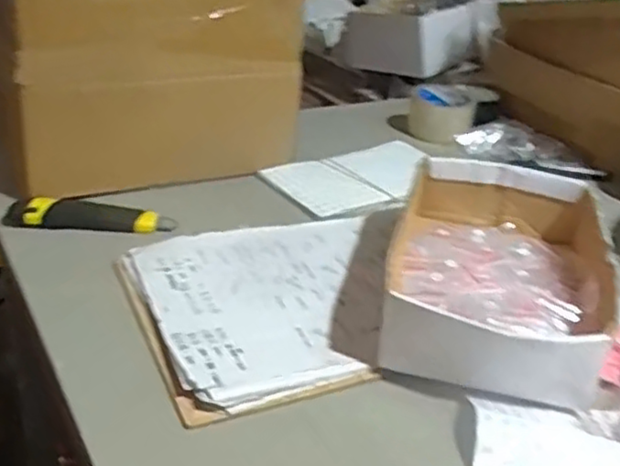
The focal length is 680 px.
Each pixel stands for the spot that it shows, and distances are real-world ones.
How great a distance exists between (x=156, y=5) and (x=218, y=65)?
0.308 ft

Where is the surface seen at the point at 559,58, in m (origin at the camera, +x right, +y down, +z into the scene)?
(0.339, -0.237, 0.929)

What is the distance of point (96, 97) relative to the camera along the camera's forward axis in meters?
0.716

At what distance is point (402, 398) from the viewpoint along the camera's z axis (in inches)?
19.48

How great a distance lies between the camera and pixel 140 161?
0.793 m

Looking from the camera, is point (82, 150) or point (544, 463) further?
point (82, 150)

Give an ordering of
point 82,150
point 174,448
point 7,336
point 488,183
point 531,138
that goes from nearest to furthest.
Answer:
point 174,448, point 488,183, point 82,150, point 531,138, point 7,336

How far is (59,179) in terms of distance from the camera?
77.7 cm

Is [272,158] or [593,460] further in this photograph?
[272,158]

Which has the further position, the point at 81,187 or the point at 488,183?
the point at 81,187

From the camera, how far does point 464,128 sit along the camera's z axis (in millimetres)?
948

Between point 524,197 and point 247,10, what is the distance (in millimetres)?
338

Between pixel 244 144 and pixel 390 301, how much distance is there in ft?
1.263

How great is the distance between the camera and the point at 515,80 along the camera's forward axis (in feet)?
3.259

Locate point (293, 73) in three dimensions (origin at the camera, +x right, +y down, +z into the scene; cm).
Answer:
(-1.9, -17.9, 76.9)

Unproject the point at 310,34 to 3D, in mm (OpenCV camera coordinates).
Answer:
(2, -403, 1386)

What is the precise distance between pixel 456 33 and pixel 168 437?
0.899m

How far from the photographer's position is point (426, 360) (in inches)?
19.69

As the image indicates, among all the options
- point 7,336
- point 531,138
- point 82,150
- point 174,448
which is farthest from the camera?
point 7,336

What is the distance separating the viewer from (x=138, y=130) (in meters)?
0.762

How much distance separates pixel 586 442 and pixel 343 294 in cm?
22.0

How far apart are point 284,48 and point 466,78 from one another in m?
0.421

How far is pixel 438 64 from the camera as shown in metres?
1.146
